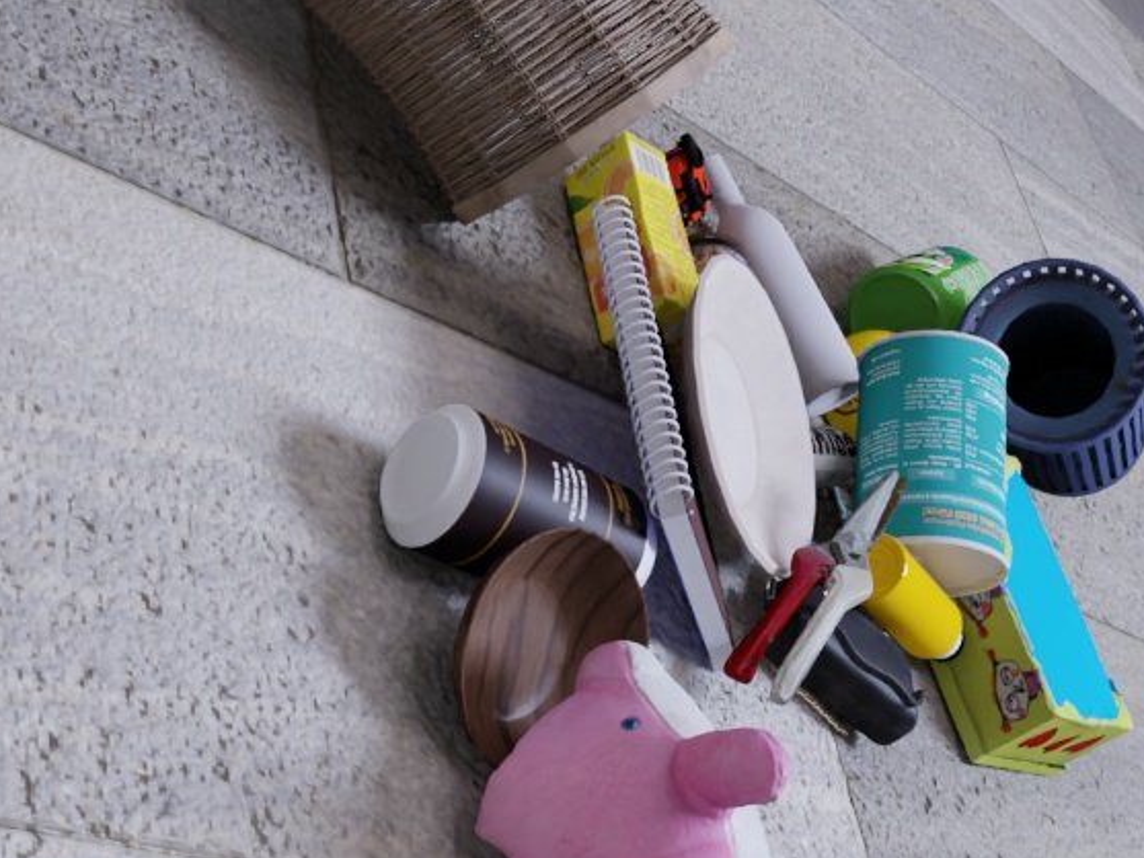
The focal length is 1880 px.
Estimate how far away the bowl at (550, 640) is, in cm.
86.7
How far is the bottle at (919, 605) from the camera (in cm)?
116.7
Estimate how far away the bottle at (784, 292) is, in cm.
130.8
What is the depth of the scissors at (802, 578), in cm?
106.3
